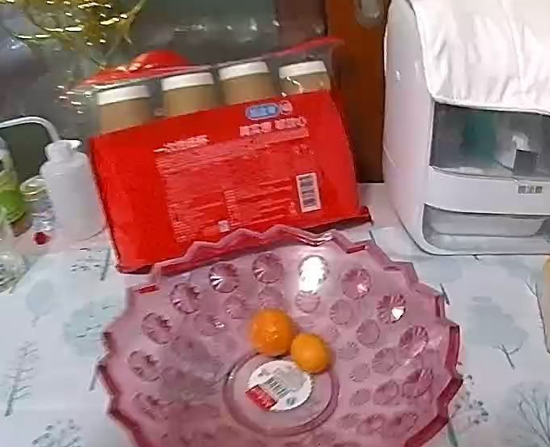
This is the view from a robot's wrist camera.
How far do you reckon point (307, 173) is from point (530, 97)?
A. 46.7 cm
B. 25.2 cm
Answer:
B
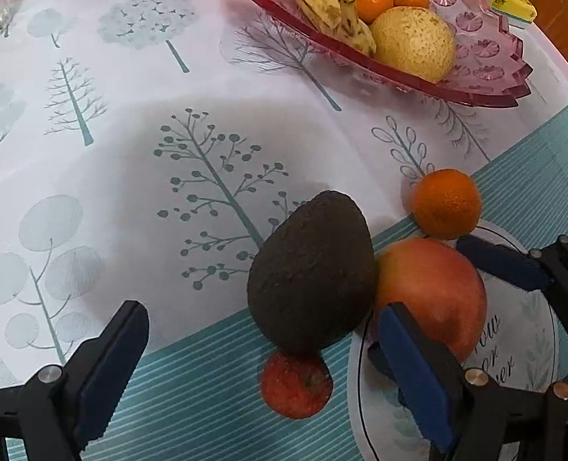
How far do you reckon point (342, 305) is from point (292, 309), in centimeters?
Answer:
2.0 cm.
